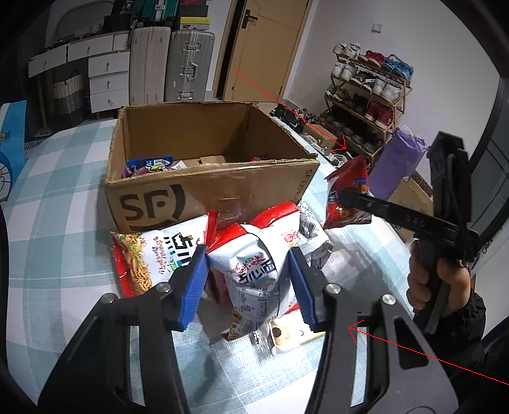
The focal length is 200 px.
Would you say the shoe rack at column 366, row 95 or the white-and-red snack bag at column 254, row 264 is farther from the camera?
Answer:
the shoe rack
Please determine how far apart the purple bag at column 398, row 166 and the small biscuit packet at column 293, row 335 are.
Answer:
around 1520 millimetres
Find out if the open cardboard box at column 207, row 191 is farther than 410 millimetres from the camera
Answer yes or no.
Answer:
no
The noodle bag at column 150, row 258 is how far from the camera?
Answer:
around 149 millimetres
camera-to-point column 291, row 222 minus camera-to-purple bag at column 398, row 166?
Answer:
around -1003 millimetres
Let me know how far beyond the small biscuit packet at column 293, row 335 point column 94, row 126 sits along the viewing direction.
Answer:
around 212 millimetres
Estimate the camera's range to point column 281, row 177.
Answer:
around 200 millimetres
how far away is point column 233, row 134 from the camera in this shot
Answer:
around 340 millimetres
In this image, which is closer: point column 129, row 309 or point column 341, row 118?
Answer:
point column 129, row 309
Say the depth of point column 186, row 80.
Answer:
around 1441 millimetres
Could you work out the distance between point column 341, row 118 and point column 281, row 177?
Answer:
around 1835 millimetres
